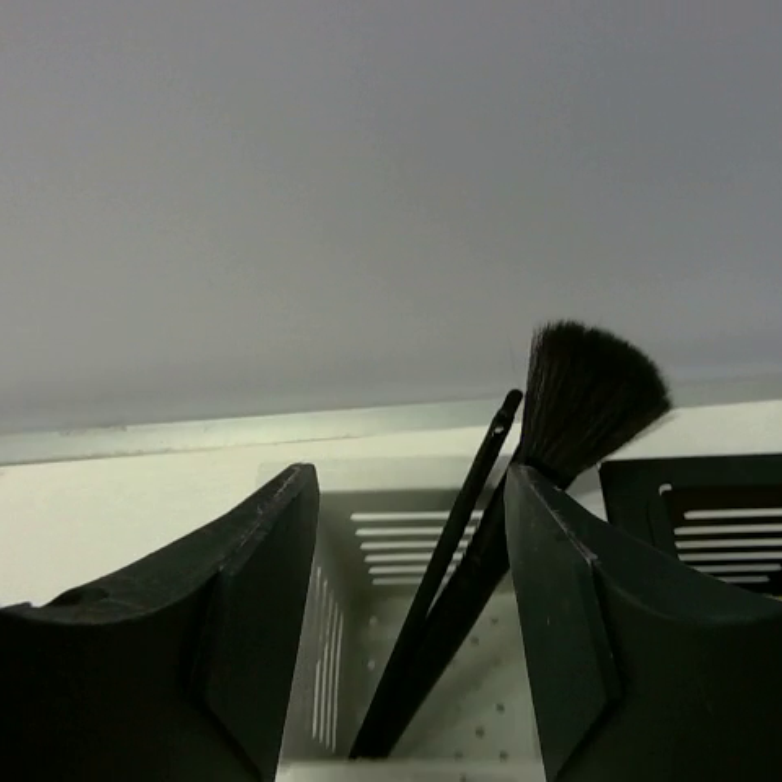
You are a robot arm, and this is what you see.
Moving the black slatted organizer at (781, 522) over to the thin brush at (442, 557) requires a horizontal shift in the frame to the left.
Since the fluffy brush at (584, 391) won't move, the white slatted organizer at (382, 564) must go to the right in the image to meet it.
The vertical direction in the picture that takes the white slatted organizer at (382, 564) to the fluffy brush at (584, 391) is up.
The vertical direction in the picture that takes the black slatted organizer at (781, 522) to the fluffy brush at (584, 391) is up.
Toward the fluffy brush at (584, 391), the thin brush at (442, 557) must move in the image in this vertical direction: up.
